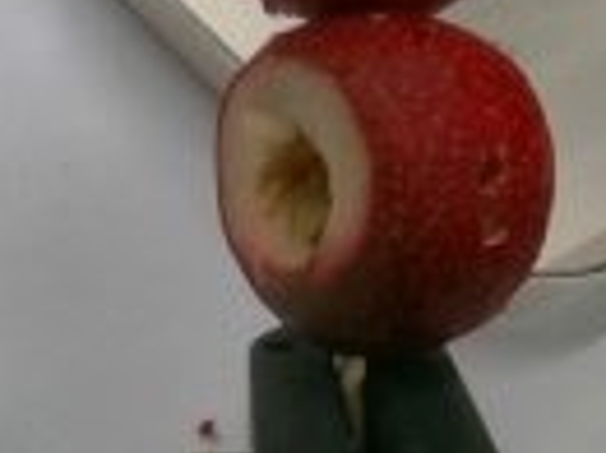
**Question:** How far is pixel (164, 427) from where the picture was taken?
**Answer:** Its depth is about 6.1 in.

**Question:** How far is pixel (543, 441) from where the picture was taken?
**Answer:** Its depth is about 6.7 in.

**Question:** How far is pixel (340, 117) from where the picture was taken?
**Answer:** Its depth is about 3.3 in.

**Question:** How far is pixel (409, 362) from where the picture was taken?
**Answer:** Its depth is about 3.7 in.

